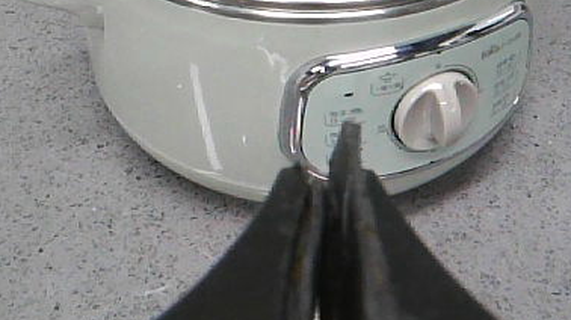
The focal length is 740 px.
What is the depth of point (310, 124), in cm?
30.0
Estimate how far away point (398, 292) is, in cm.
8.0
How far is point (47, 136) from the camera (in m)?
0.408
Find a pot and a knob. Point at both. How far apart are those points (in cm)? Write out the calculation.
Pot: at (234, 85), depth: about 29.9 cm
Knob: at (435, 109), depth: about 30.0 cm
Difference across the image: about 8.2 cm
Depth difference = 30.0 - 29.9 = 0.1 cm
Distance = sqrt(difference across the image^2 + depth difference^2) = sqrt(8.2^2 + 0.1^2) = 8.2 cm
